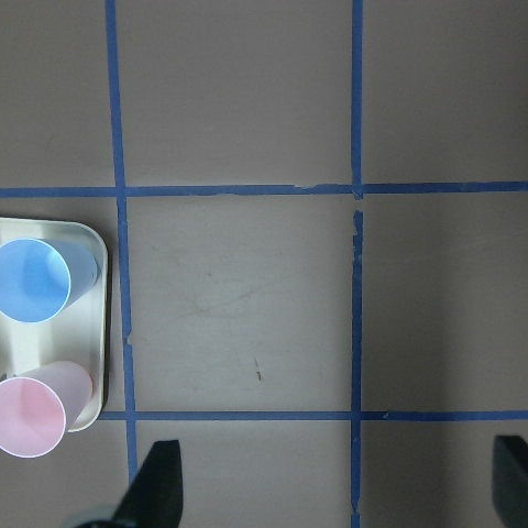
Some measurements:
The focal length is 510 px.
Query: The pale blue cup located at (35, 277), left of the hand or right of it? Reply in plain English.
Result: The pale blue cup located at (35, 277) lies to the gripper's left.
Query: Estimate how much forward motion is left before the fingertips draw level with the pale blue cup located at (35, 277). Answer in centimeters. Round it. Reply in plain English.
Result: The pale blue cup located at (35, 277) lies ahead of the gripper tips, along the gripper axis, by 34cm.
